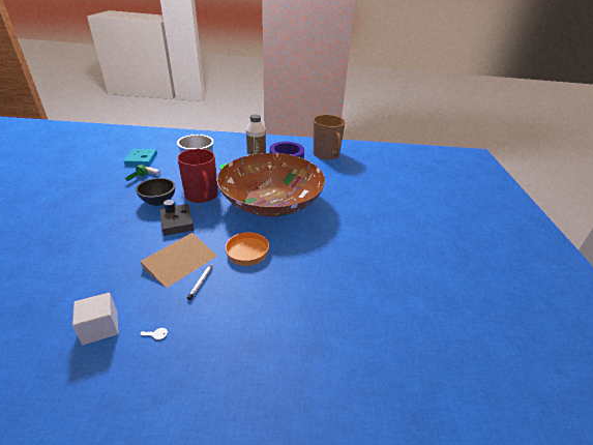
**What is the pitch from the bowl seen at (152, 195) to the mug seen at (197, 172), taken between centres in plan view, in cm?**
10.0 cm

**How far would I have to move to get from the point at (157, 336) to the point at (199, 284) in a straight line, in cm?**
11.5 cm

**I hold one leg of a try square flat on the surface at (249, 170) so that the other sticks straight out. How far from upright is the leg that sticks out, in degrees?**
49 deg

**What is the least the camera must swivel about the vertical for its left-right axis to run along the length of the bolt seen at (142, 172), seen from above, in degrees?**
67 deg

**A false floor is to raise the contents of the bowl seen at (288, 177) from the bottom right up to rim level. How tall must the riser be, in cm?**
7.0 cm

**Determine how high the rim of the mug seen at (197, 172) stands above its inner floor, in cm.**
10.1 cm

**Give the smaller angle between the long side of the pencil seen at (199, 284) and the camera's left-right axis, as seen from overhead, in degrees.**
75 deg

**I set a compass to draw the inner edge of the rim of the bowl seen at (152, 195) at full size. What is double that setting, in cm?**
7.8 cm

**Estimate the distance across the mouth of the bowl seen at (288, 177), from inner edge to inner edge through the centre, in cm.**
25.3 cm

